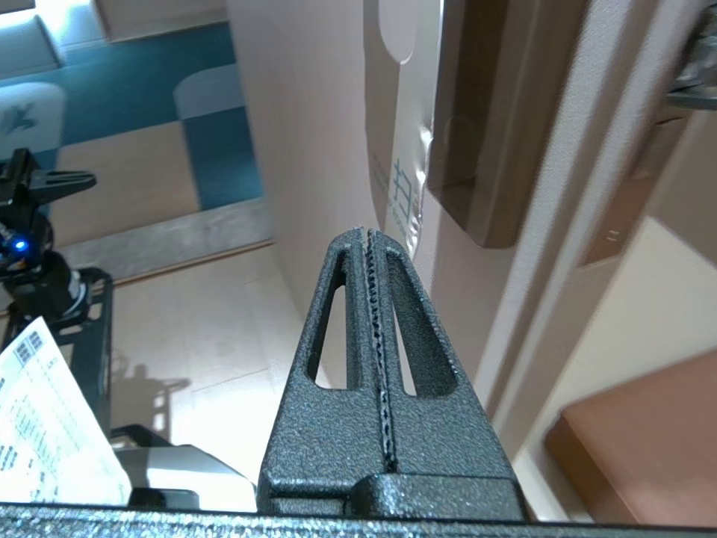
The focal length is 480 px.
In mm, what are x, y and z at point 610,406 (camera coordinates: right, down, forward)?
(288, 158, 578)

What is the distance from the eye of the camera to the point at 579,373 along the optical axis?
712 mm

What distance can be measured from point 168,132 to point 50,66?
4.214 feet

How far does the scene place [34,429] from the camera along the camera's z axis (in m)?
0.414

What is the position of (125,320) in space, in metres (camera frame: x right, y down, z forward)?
(-0.686, 0.152, 1.354)

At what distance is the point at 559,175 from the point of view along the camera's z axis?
0.776ft

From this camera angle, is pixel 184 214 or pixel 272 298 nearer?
pixel 272 298

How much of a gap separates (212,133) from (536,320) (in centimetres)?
195.5

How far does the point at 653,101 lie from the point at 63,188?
594 mm

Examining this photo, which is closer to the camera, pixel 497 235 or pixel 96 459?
pixel 497 235

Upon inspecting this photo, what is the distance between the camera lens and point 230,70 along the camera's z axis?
2.441 meters

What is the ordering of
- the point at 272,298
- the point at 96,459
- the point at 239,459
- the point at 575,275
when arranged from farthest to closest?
the point at 272,298 > the point at 239,459 > the point at 96,459 > the point at 575,275

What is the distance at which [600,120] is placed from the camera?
0.678ft

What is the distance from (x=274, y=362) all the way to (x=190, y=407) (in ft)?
0.763

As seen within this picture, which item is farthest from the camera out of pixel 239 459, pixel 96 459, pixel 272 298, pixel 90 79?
pixel 90 79

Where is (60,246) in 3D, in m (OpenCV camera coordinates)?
(-1.014, -0.078, 1.551)

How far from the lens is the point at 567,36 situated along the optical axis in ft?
0.643

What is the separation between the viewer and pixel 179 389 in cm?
117.8

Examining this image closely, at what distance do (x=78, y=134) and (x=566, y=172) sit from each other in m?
2.379

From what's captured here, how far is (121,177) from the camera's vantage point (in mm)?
1815

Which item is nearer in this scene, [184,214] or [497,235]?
[497,235]

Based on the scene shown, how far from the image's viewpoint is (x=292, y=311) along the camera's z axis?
4.345ft

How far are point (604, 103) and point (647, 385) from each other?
503 millimetres
